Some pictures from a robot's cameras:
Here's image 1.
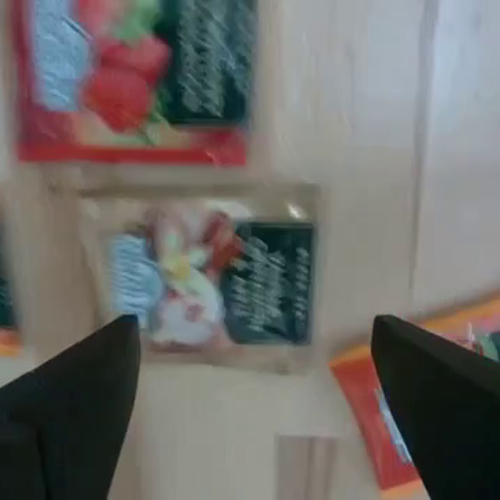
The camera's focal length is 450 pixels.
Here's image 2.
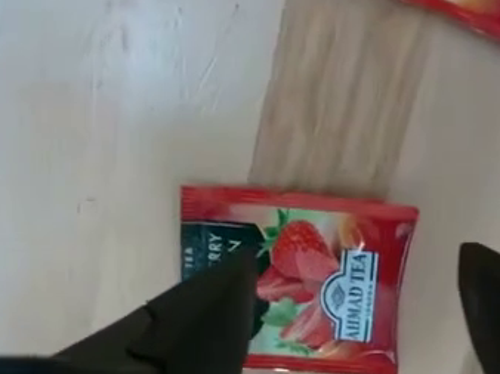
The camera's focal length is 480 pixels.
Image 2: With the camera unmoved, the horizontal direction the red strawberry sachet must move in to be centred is left.
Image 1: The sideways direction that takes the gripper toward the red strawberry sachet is left.
